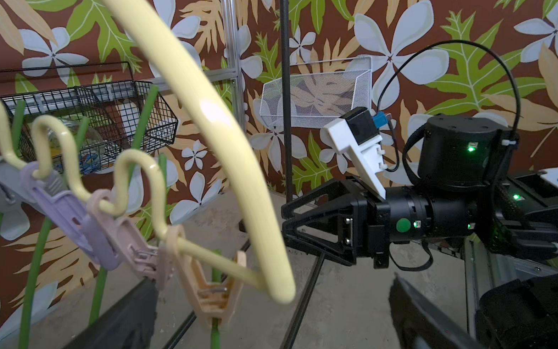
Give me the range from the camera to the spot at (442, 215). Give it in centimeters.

Its depth is about 24.7 cm.

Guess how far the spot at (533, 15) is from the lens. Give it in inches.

About 16.0 in from the camera.

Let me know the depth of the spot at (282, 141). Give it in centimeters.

The spot at (282, 141) sits about 84.1 cm away.

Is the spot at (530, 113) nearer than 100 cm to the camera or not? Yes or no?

yes

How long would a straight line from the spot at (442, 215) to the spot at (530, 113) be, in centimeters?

approx 41.3 cm

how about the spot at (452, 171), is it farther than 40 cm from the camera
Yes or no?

no

